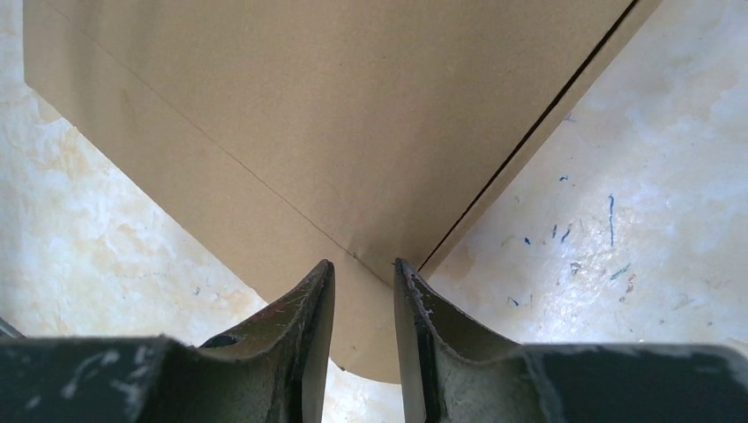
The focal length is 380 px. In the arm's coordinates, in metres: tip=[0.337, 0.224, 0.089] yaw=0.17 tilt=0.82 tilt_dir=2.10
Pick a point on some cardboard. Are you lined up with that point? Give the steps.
Cardboard: pixel (317, 123)
Spot straight below the gripper: (376, 258)
Gap right in the picture ≈ -0.024 m
Gap up in the picture ≈ 0.057 m
Picture right, in the arm's axes = (cos(yaw), sin(yaw)) = (cos(0.17), sin(0.17)) = (0.986, 0.169)
Picture up, in the arm's axes = (-sin(yaw), cos(yaw)) = (-0.169, 0.986)
Move = gap right × picture right + gap up × picture up = -0.024 × (0.986, 0.169) + 0.057 × (-0.169, 0.986) = (-0.033, 0.052) m
New position = tip + move = (0.337, 0.224) + (-0.033, 0.052) = (0.304, 0.276) m
Distance to move = √((-0.033)² + 0.052²) = 0.062 m
Lined up (within 0.02 m)? 0.062 ≥ 0.02, so no
